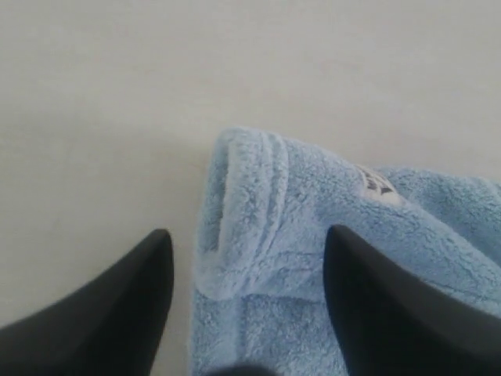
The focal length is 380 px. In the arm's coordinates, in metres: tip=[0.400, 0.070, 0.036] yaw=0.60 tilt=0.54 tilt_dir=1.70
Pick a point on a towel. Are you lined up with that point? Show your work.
Towel: pixel (266, 266)
Spot straight below the gripper: (243, 267)
Offset right in the picture ≈ 0.010 m
Offset up in the picture ≈ -0.001 m
Picture right, in the arm's axes = (cos(yaw), sin(yaw)) = (cos(0.60), sin(0.60)) = (0.825, 0.565)
Picture up, in the arm's axes = (-sin(yaw), cos(yaw)) = (-0.565, 0.825)
Move = offset right · picture right + offset up · picture up = 0.010 · (0.825, 0.565) + (-0.001) · (-0.565, 0.825) = (0.009, 0.005) m
Goal = tip + move = (0.400, 0.070) + (0.009, 0.005) = (0.409, 0.075) m
Distance to move = √(0.009² + 0.005²) = 0.010 m
Lined up (within 0.02 m)? 0.010 < 0.02, so yes
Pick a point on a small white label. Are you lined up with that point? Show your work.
Small white label: pixel (376, 185)
Spot straight below the gripper: (243, 267)
Offset right in the picture ≈ 0.052 m
Offset up in the picture ≈ 0.030 m
Picture right, in the arm's axes = (cos(yaw), sin(yaw)) = (cos(0.60), sin(0.60)) = (0.825, 0.565)
Picture up, in the arm's axes = (-sin(yaw), cos(yaw)) = (-0.565, 0.825)
Move = offset right · picture right + offset up · picture up = 0.052 · (0.825, 0.565) + 0.030 · (-0.565, 0.825) = (0.026, 0.054) m
Goal = tip + move = (0.400, 0.070) + (0.026, 0.054) = (0.426, 0.124) m
Distance to move = √(0.026² + 0.054²) = 0.060 m
Lined up (within 0.02 m)? 0.060 ≥ 0.02, so no
